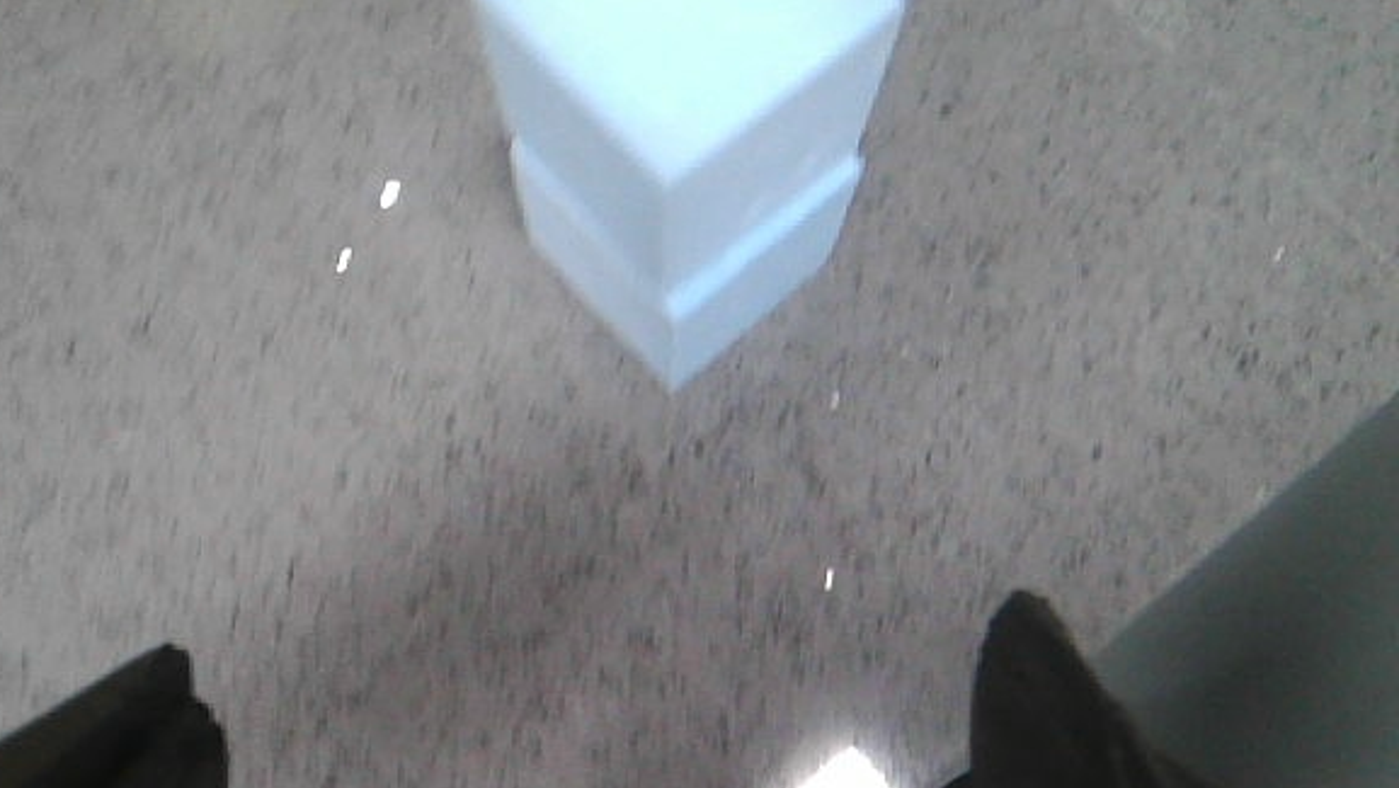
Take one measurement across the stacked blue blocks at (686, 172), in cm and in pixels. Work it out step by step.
Real size ≈ 8.3 cm
Edge pixels: (512, 172), (861, 172)
Apparent size = 861 − 512 = 349 px
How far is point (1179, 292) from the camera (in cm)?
33.4
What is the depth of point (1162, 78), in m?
0.349
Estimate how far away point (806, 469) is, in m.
0.323
